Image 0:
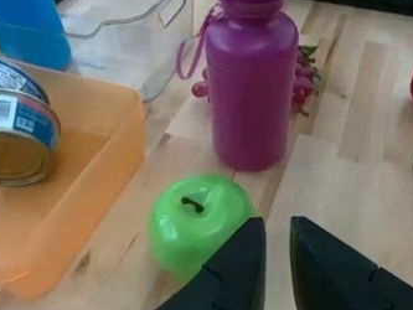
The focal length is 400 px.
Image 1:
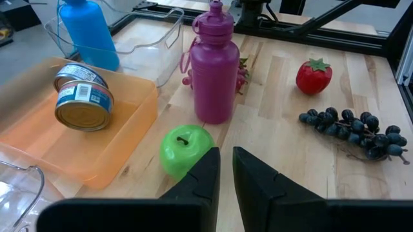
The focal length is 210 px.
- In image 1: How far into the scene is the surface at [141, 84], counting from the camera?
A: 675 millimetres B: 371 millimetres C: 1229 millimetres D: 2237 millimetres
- B
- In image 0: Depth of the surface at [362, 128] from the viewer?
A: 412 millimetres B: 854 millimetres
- A
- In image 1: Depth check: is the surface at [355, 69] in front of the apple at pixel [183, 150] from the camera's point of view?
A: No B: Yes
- A
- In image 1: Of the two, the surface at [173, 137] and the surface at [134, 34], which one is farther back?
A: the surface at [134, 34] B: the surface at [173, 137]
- A
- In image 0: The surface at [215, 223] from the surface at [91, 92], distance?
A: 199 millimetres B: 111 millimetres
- A
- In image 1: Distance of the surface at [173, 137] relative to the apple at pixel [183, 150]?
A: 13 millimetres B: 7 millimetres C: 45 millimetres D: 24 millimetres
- D
